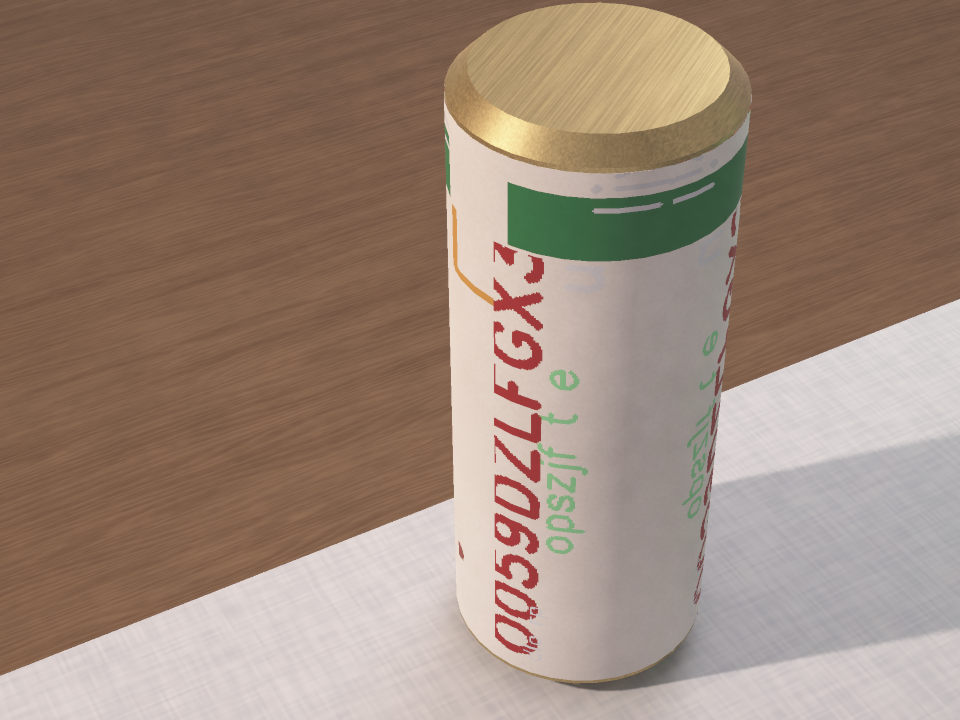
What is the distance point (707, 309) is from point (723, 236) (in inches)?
0.57

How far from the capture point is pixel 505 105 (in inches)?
11.23

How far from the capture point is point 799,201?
6.948 ft

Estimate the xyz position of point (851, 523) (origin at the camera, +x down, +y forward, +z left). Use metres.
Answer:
(0.038, 0.399, -0.086)

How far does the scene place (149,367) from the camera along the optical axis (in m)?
1.879

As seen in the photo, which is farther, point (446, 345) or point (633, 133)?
point (446, 345)

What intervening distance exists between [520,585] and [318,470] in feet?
4.650

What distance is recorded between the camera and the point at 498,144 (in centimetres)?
28.3

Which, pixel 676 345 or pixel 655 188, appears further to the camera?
pixel 676 345

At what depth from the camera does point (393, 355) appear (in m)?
1.892

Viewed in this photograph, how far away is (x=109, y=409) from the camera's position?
1826 millimetres

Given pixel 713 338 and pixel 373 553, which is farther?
pixel 373 553

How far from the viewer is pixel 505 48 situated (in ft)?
0.985

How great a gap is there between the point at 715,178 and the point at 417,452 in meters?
1.489

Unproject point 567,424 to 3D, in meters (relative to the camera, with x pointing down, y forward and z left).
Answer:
(0.012, 0.313, -0.016)

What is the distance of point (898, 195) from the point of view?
2.126 meters

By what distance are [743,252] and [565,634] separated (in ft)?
5.652
